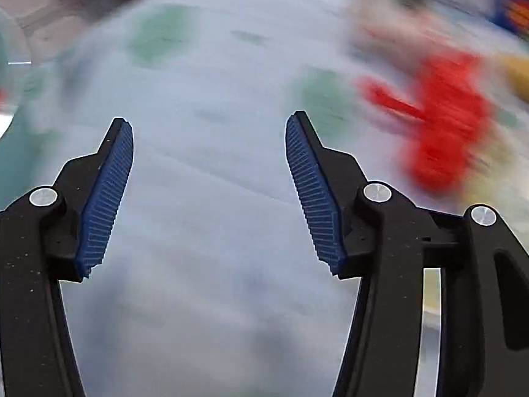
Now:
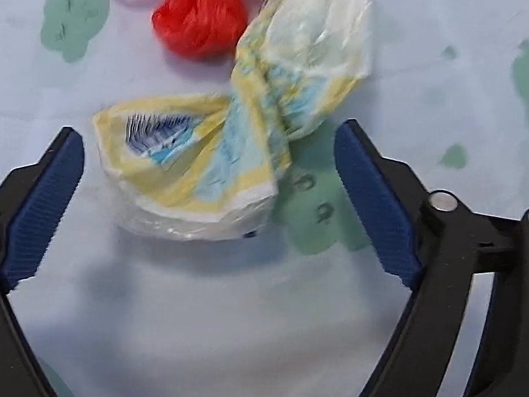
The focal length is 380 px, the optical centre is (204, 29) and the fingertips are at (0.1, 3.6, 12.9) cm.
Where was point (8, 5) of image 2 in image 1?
[256, 73]
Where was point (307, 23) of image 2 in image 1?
[509, 187]
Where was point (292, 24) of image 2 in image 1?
[502, 186]
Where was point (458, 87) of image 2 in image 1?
out of view
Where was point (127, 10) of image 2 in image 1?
[373, 128]
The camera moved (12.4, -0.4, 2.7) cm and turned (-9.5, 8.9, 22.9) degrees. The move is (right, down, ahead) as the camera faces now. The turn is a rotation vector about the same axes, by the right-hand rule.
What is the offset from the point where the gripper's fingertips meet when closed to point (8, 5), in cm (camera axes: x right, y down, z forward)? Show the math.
Match in image 1: (256, 73)
Lens distortion: too large to triangulate
Depth ≈ 22.2 cm
Right of the camera ≈ -12.7 cm
Down from the camera ≈ -1.5 cm
Offset = (right, down, depth) - fingertips = (-12.7, -1.5, 22.2) - (0.1, 3.6, 12.9) = (-12.8, -5.1, 9.3) cm
Between the fingers? no
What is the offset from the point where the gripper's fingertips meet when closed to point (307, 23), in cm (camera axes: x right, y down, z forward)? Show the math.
Match in image 1: (509, 187)
Lens distortion: too large to triangulate
Depth ≈ 14.1 cm
Right of the camera = (x - centre x) × depth / focal length = (307 - 204) × 14.1 / 380 = 3.8 cm
Down from the camera = (y - centre y) × depth / focal length = (23 - 29) × 14.1 / 380 = -0.2 cm
Offset = (right, down, depth) - fingertips = (3.8, -0.2, 14.1) - (0.1, 3.6, 12.9) = (3.7, -3.8, 1.2) cm
Between the fingers? no
